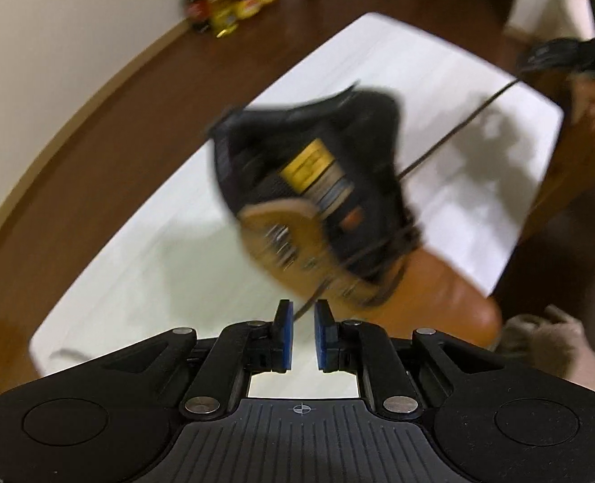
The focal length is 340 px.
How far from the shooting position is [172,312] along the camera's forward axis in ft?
1.15

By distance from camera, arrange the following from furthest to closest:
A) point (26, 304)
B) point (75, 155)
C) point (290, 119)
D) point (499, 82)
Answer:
point (75, 155) > point (26, 304) > point (499, 82) > point (290, 119)

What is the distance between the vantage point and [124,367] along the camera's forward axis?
0.07m

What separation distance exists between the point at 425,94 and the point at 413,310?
12.93 inches

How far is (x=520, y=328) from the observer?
68.4cm

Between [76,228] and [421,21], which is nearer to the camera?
[76,228]

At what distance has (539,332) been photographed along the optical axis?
0.60 metres

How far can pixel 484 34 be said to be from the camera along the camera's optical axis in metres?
1.44

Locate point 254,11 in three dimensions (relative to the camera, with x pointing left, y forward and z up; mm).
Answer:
(247, 1584, 1299)

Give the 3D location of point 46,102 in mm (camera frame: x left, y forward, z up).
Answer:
(1263, 1236, 675)

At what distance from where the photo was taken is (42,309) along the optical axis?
110.8 cm

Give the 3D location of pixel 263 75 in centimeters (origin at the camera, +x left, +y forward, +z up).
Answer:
(15.8, 141.6, 75.9)

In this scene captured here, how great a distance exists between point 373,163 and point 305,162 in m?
0.05

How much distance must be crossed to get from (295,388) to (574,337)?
1.998 feet

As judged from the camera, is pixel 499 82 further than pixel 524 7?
No

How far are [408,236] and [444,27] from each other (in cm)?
185.8

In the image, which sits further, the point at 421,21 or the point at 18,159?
the point at 421,21

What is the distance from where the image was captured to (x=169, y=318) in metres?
0.35

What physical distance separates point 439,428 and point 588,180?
2.224ft

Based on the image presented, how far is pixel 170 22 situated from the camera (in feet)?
5.11

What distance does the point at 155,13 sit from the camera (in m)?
1.44

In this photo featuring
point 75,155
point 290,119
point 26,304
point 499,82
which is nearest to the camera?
point 290,119

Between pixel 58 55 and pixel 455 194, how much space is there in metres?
1.76
